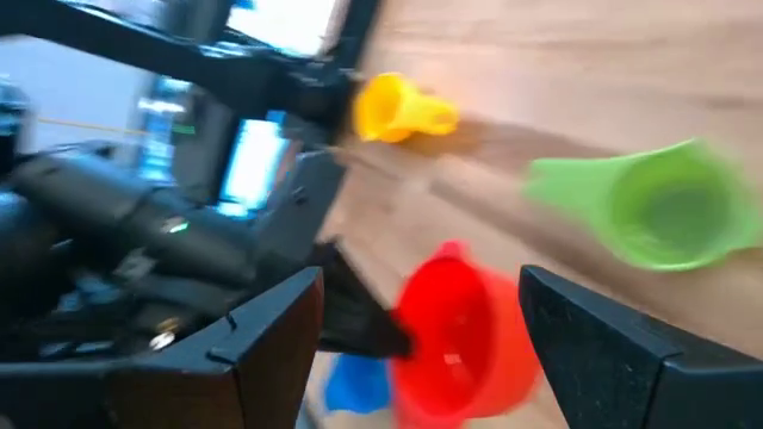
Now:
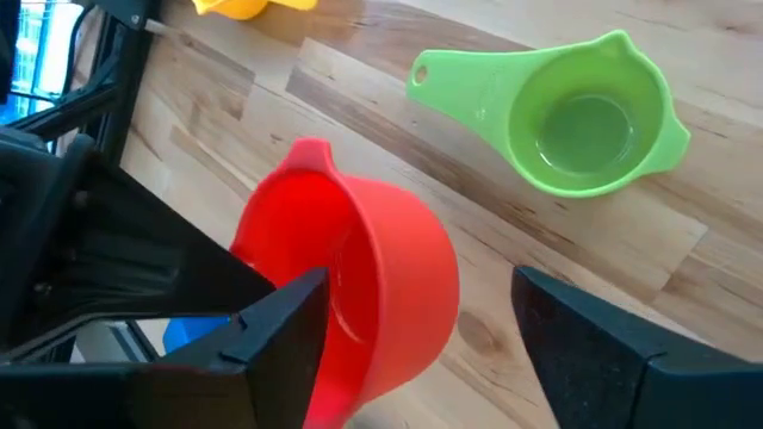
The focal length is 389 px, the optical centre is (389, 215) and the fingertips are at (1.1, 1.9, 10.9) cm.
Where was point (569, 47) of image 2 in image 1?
[649, 153]
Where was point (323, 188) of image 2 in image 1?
[459, 271]
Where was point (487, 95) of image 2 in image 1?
[588, 192]
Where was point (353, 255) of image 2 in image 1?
[475, 319]
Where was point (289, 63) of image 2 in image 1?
[431, 172]
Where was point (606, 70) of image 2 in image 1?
[685, 169]
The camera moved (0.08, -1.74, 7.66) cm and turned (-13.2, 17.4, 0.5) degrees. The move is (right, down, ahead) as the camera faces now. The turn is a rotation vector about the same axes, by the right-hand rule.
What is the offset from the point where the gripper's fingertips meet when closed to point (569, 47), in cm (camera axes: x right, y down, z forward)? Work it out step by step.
Same point in image 1: (649, 153)
Lens distortion: small
With the camera's turn undone = (649, 153) rotated by (13.2, -17.4, -0.5) degrees = (512, 70)
Disparity in x = 512 - 569 = -57 px
Pixels from centre = 512 - 389 = 123 px
Depth = (focal length * move right - pixels from centre * move ahead) / disparity = (389 * 0.08 - 123 * 7.66) / (-57) = (31.12 - 942.18) / (-57) = -911.06 / (-57) = 16.0 cm
Right of the camera = (x - centre x) * depth / focal length = (569 - 389) * 16.0 / 389 = 7.4 cm
Down from the camera = (y - centre y) * depth / focal length = (47 - 215) * 16.0 / 389 = -6.9 cm
From the fingertips = (right, down, depth) - fingertips = (7.4, -6.9, 16.0) - (1.1, 1.9, 10.9) = (6.3, -8.8, 5.1) cm
Would closing now pinch that exact spot? no
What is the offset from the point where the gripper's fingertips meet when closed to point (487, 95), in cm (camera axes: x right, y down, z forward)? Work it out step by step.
Same point in image 1: (588, 192)
Lens distortion: small, but the parallax is too slight for a reliable depth
Estimated depth ~ 18.9 cm
Right of the camera = (x - centre x) * depth / focal length = (487 - 389) * 18.9 / 389 = 4.8 cm
Down from the camera = (y - centre y) * depth / focal length = (95 - 215) * 18.9 / 389 = -5.8 cm
From the fingertips = (right, down, depth) - fingertips = (4.8, -5.8, 18.9) - (1.1, 1.9, 10.9) = (3.7, -7.7, 8.0) cm
Would closing now pinch that exact spot? no
